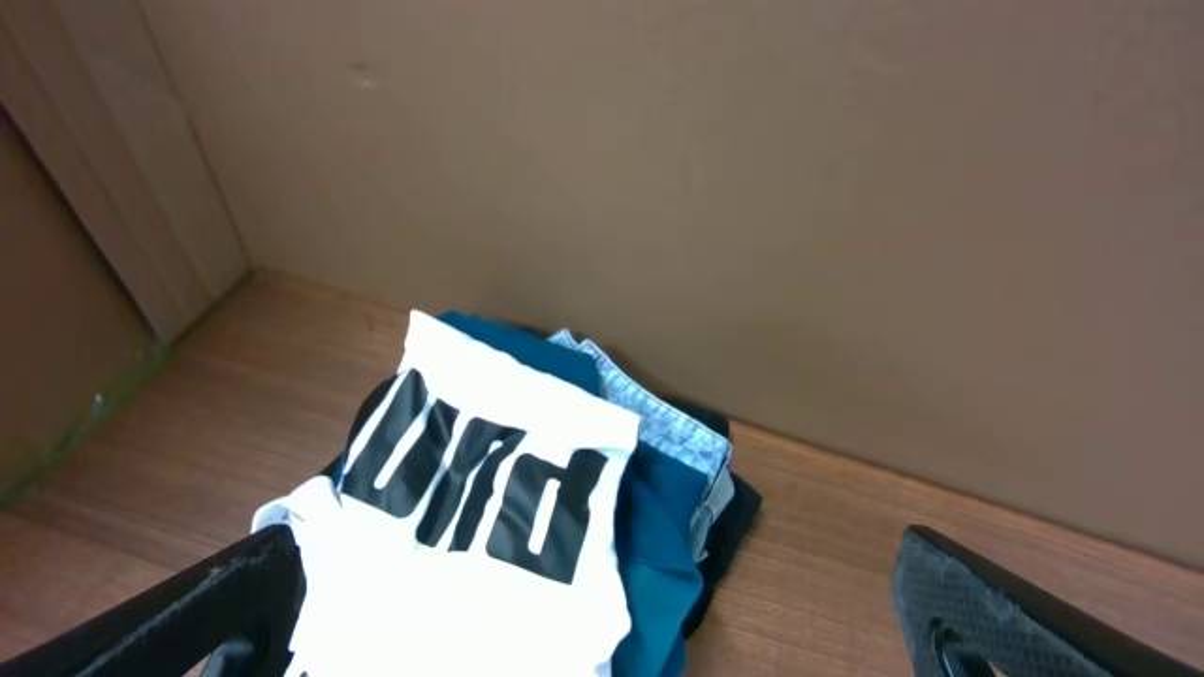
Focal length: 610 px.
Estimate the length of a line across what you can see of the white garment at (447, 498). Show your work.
True size ≈ 18.6 cm
Endpoints: (294, 491), (613, 506)
Size in the image = √((613 - 294)² + (506 - 491)²) = 319 px
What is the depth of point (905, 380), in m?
0.453
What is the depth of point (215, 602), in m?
0.074
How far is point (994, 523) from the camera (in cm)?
51.1
